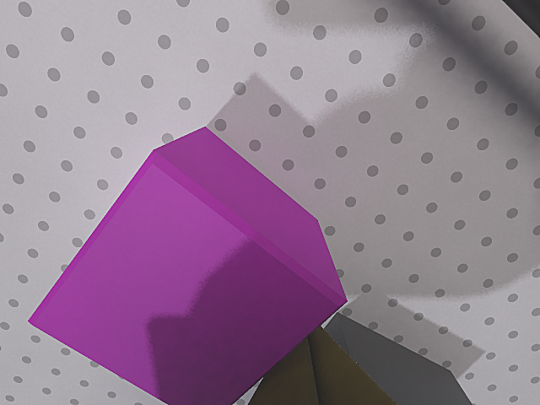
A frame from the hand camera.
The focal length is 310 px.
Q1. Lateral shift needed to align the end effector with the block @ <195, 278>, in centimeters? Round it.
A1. Estimate: 2 cm to the left.

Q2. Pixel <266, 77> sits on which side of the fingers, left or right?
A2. Should be left.

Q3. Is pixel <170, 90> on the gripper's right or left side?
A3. I'd say left.

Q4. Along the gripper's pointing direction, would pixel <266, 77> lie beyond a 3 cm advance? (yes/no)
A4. No

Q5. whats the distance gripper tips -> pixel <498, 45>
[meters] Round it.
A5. The gap is 0.09 m.

